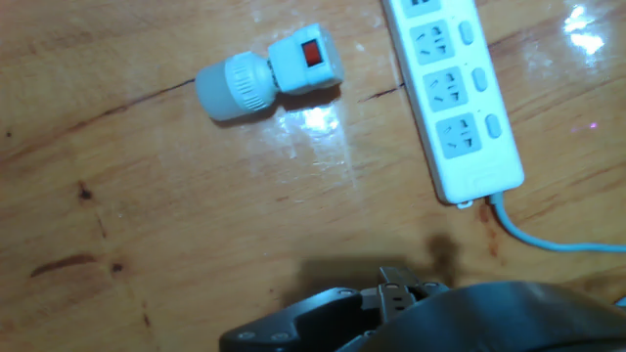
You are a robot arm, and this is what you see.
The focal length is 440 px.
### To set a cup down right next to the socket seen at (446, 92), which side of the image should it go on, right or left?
right

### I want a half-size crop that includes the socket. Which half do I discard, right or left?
left

